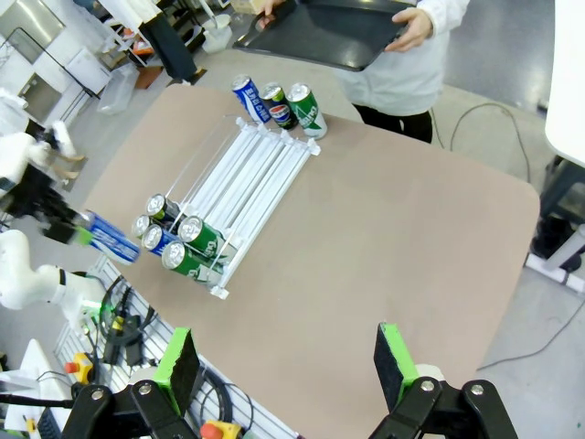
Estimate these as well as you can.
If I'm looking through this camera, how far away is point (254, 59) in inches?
Approx. 95.0 in.

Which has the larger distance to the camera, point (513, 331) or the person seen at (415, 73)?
Point (513, 331).

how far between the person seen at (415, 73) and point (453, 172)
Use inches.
Approx. 12.5 in.

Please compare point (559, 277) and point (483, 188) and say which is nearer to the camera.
Point (483, 188).

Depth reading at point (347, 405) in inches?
Approx. 20.2 in.

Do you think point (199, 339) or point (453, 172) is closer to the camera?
Point (453, 172).

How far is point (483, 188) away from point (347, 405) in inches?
Approx. 17.5 in.

